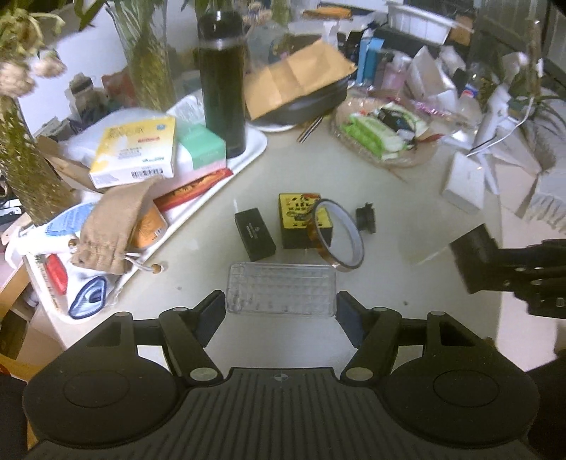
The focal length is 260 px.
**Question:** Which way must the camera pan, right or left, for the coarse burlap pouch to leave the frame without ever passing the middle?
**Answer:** right

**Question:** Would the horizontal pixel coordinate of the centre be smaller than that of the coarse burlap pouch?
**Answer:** no

